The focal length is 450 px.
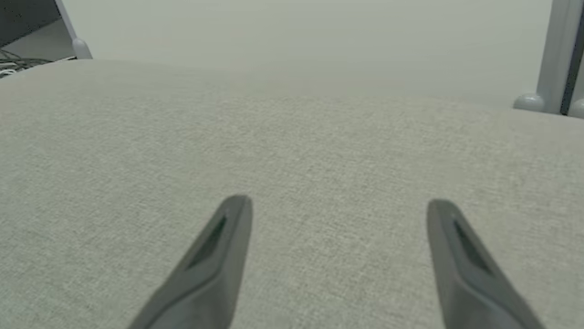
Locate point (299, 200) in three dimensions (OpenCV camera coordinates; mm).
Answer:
(5, 20, 258)

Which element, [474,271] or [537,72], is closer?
[474,271]

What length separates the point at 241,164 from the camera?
30.1cm

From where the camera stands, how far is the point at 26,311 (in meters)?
0.221

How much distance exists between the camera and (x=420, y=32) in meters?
0.625

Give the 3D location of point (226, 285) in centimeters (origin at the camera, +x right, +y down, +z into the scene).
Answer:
(-1.2, 2.3, 8.6)

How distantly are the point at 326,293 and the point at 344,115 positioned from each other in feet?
0.610

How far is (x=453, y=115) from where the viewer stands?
1.118ft

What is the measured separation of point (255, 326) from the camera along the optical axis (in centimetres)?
19.0

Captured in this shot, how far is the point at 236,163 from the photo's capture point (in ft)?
0.997

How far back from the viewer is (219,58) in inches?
33.76

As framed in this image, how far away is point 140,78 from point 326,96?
0.207m

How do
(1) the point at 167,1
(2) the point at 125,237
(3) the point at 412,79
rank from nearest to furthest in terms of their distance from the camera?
1. (2) the point at 125,237
2. (3) the point at 412,79
3. (1) the point at 167,1

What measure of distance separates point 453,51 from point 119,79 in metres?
0.425

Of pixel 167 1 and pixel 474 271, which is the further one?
pixel 167 1

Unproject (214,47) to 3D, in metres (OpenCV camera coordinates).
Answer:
(-0.139, -0.215, 0.851)

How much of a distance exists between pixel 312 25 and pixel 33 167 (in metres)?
0.486

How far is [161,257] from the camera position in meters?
0.235

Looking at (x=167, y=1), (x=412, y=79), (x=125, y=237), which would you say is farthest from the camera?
(x=167, y=1)

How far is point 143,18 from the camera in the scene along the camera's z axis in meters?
0.913

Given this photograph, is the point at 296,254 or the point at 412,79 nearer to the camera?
the point at 296,254

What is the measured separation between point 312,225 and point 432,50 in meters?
0.474

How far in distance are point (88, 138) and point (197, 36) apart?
1.759 feet
